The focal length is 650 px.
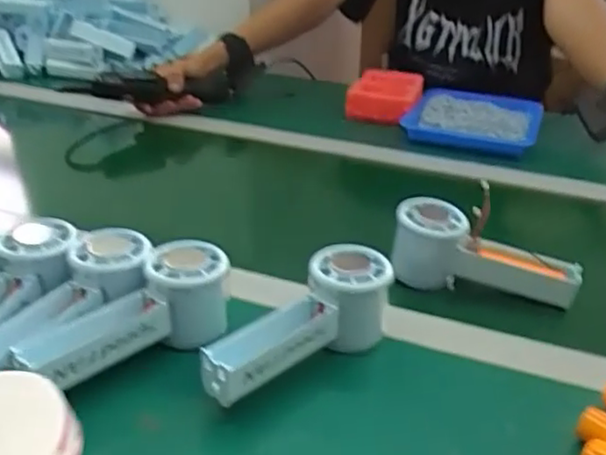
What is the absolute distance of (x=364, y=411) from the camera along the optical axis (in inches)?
16.24

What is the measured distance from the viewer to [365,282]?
440mm

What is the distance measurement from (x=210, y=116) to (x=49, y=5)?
0.42 m

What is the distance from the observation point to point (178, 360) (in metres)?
0.46

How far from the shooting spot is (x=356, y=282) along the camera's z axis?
0.44 meters

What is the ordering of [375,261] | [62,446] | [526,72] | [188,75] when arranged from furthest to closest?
[526,72] → [188,75] → [375,261] → [62,446]

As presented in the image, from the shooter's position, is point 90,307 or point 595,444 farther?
point 90,307

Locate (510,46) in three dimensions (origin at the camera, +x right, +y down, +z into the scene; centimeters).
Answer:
(36.6, -31.7, 113.4)

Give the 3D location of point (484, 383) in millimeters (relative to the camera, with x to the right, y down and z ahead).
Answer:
(122, 105, 434)

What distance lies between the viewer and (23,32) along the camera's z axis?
1085 mm

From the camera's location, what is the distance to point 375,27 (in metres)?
1.32

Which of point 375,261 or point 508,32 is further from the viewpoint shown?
point 508,32

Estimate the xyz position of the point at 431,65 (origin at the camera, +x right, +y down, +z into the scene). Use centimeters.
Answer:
(24.4, -30.6, 122.2)

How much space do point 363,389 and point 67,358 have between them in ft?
0.62

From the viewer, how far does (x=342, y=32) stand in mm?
1214

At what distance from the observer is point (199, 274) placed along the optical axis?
17.33 inches

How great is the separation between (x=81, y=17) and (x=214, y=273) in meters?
0.85

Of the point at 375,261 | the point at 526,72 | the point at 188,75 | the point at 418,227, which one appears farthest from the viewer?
the point at 526,72

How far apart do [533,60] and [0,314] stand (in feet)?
3.37

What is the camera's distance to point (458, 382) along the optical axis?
0.44 m

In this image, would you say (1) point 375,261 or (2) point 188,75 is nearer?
(1) point 375,261

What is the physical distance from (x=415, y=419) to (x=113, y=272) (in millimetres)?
226

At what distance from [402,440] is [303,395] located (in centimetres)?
7.6
